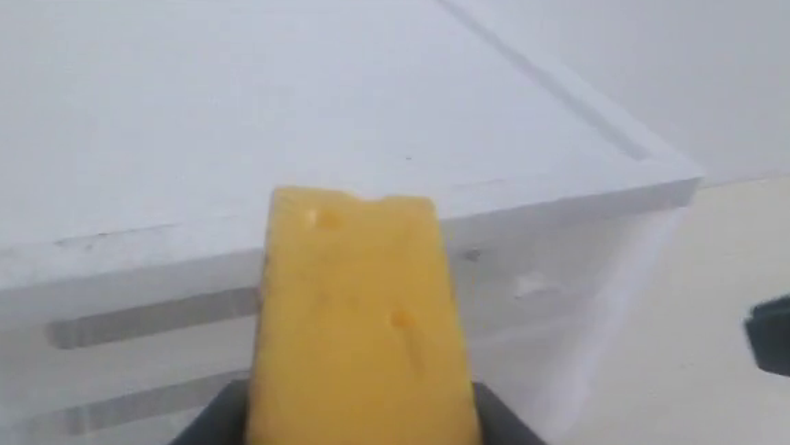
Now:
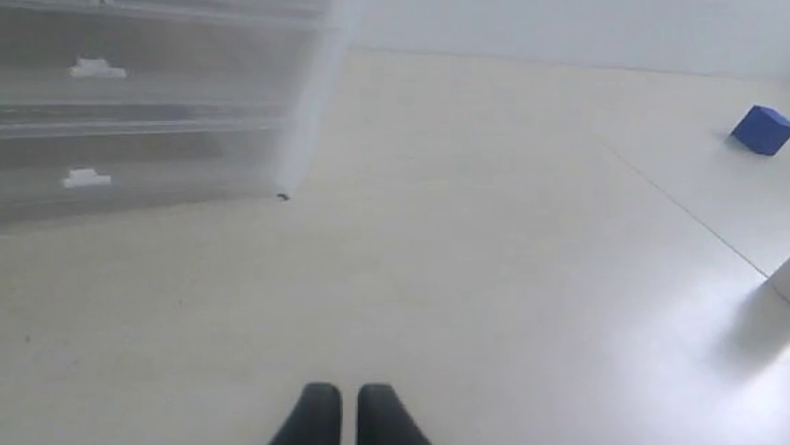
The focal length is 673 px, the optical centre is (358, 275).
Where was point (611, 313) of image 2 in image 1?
out of view
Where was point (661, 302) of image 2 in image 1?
out of view
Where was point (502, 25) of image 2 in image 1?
[765, 156]
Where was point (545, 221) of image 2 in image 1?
out of view
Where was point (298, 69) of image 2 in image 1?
[547, 365]
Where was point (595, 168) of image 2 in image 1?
out of view
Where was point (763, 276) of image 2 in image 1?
out of view
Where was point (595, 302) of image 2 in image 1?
out of view
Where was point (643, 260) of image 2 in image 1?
out of view
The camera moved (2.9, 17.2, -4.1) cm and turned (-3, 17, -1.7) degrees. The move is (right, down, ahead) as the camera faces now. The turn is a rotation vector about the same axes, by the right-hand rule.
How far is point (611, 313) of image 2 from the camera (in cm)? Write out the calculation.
Same point in image 1: out of view, so can't triangulate
Estimated depth: about 59.3 cm
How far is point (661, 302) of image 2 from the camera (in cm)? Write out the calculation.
Same point in image 1: out of view, so can't triangulate
Estimated depth: about 64.2 cm
